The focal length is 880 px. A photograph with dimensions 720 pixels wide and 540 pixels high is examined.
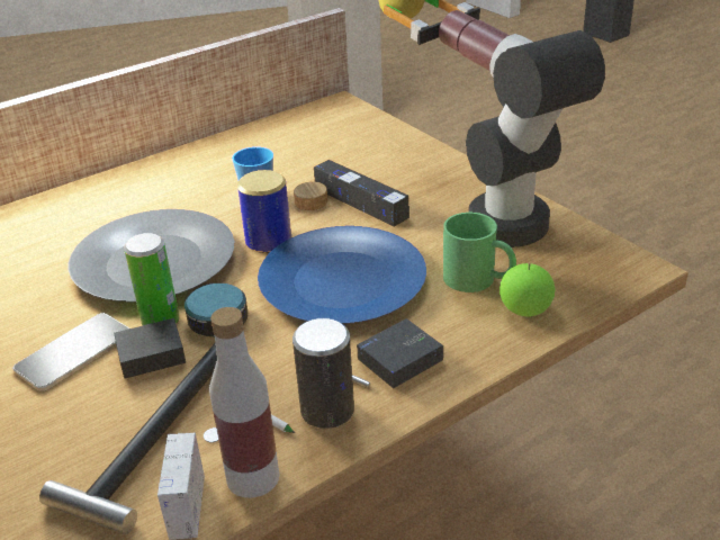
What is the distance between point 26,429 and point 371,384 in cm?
42.7

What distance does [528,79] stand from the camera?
1152 millimetres

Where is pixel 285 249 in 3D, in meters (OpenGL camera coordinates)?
(-0.114, 0.032, -1.352)

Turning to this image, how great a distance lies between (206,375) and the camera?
44.06 inches

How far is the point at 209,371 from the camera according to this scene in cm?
112.5

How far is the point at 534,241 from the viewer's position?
1357 mm

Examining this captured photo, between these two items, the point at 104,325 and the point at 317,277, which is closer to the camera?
the point at 104,325

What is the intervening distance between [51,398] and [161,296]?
0.627ft

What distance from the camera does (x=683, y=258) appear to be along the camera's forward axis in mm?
2351

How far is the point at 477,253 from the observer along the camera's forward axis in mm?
1229

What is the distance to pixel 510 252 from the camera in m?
1.223

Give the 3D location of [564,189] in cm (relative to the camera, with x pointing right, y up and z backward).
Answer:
(61.8, 24.3, -267.2)

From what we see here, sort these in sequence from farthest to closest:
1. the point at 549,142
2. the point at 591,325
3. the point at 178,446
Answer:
the point at 549,142 → the point at 591,325 → the point at 178,446

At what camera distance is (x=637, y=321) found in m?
2.143

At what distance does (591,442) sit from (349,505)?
0.520 meters

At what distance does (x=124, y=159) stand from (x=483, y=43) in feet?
2.309

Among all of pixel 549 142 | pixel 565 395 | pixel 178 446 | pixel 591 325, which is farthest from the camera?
pixel 565 395

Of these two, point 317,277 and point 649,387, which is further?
point 649,387

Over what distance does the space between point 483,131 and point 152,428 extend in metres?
0.626

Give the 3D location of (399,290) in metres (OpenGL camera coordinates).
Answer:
(0.057, -0.030, -1.258)

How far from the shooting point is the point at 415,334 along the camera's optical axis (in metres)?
1.153

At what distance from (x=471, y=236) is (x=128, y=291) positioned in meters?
0.508

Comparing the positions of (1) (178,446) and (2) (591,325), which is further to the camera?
(2) (591,325)
